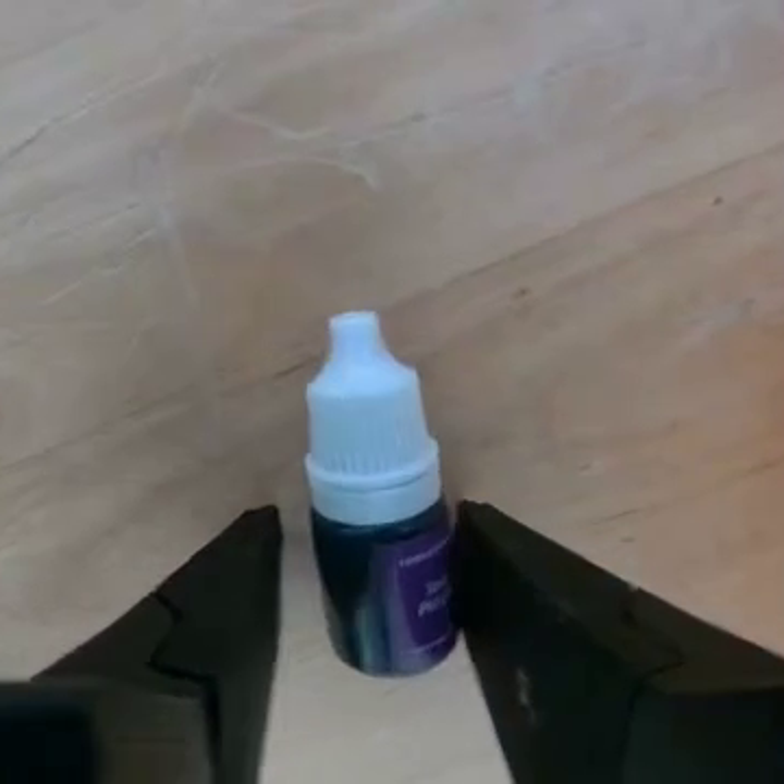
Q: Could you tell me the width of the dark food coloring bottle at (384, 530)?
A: 18 mm
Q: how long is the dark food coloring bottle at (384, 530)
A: 50 mm
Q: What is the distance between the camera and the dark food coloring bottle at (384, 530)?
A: 93 mm
